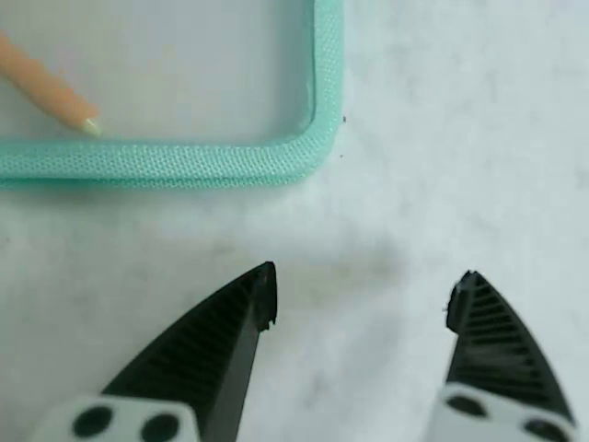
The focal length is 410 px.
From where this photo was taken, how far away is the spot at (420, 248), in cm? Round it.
About 17 centimetres.

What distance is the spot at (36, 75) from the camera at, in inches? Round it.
About 6 inches.

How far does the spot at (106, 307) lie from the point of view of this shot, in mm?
About 154 millimetres.

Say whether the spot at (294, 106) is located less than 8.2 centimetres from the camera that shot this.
No.

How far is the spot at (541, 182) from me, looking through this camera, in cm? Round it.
About 17 centimetres.

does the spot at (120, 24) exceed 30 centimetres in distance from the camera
No.

